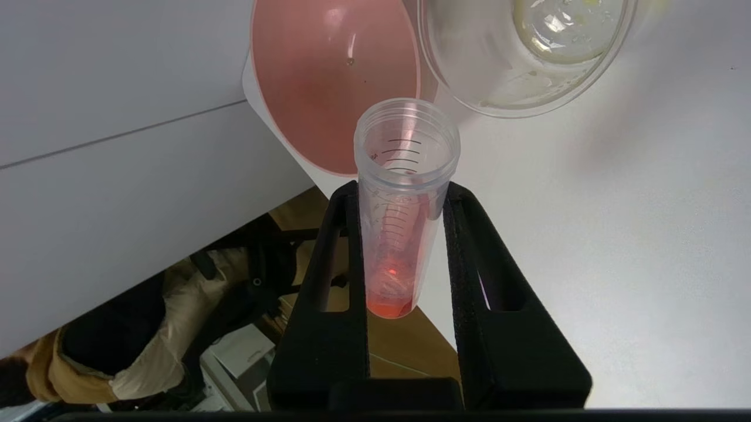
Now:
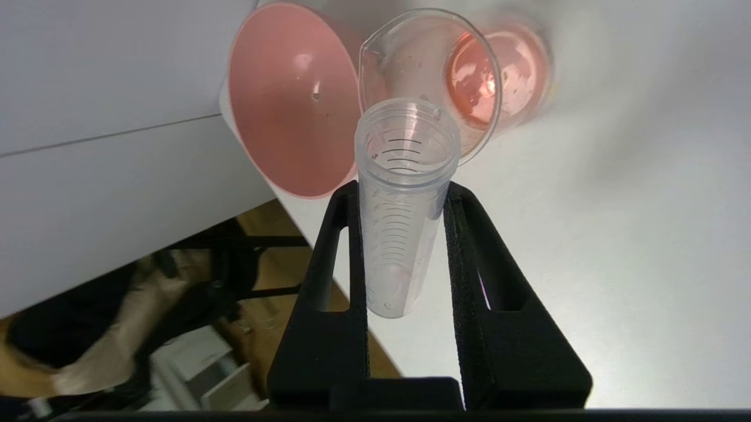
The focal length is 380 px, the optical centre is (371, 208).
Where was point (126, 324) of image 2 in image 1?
[172, 328]
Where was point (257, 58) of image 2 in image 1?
[282, 20]
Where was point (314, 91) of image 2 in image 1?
[348, 56]
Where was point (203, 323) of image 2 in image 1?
[246, 322]
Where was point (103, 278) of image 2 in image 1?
[145, 283]
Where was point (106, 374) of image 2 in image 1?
[158, 377]
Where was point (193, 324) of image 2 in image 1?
[237, 323]
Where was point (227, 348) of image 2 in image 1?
[271, 344]
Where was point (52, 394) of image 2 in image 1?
[111, 400]
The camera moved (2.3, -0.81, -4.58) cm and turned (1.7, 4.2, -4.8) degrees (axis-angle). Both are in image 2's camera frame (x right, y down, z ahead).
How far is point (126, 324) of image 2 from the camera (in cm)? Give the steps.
Same point in image 1: (172, 328)
Lens distortion: small
Without the rotation = (172, 328) rotated by (-1.7, -4.2, 4.8) degrees = (122, 327)
Parallax in x = 122 − 126 = -4 px, too small to triangulate
Depth by eye ≈ 91.1 cm
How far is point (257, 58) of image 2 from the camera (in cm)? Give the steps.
Same point in image 1: (282, 20)
Lens distortion: small
Without the rotation = (282, 20) rotated by (-1.7, -4.2, 4.8) degrees = (269, 23)
Parallax in y = 23 − 58 = -35 px
Pixels from centre = 23 − 208 = -185 px
Depth = (focal length × move down − pixels from centre × move ahead) / parallax = (380 × (-0.81) − (-185) × (-4.58)) / (-35) = (-307.8 − 847.3) / (-35) = -1155.1 / (-35) = 33.0 cm
